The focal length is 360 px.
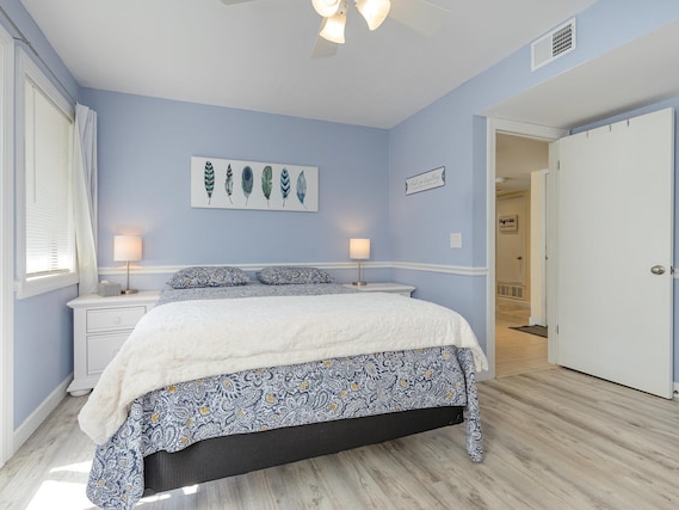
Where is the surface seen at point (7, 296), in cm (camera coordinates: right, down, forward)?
(-168, 21, 175)

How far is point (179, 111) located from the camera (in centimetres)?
325

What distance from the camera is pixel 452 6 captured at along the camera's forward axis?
6.71ft

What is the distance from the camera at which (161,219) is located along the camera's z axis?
3.20 m

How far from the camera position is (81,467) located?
66.7 inches

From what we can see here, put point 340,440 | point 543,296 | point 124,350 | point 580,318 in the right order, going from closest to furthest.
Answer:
1. point 124,350
2. point 340,440
3. point 580,318
4. point 543,296

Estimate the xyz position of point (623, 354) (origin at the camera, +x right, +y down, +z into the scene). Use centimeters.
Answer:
(218, 76, 283)

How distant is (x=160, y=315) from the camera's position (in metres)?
1.55

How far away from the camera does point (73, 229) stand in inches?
108

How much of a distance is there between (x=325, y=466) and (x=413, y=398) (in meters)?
0.55

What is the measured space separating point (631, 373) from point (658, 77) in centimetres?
207

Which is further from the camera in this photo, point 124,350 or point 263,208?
point 263,208

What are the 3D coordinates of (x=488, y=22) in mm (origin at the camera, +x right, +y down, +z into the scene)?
(898, -1406, 2193)

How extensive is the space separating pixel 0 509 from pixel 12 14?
236cm

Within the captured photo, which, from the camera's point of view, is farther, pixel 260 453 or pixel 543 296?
pixel 543 296

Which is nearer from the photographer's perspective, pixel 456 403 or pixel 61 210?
pixel 456 403

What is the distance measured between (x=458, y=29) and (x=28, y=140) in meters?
2.74

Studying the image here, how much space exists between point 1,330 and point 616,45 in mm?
3488

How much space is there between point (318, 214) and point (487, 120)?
5.90ft

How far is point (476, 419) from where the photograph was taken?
1.78m

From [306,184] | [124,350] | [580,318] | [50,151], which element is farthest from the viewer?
[306,184]

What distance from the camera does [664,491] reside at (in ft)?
5.22

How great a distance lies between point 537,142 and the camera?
4.13m
